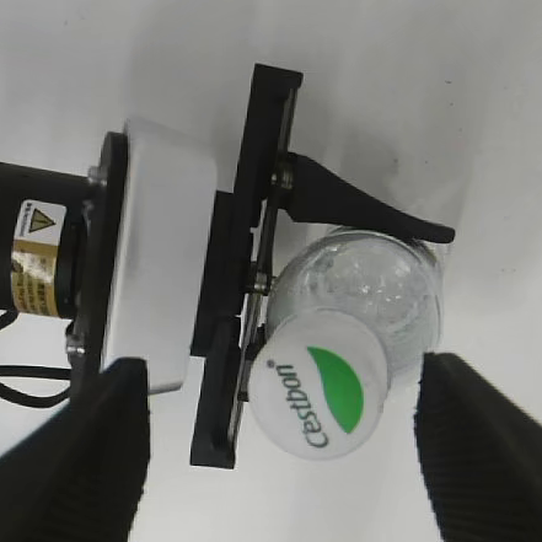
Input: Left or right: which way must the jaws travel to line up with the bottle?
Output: right
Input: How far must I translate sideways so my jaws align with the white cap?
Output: right 7mm
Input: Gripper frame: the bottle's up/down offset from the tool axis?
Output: up 7mm
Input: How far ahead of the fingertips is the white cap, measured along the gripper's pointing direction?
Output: 6mm
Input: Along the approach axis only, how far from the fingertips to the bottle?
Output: 9mm
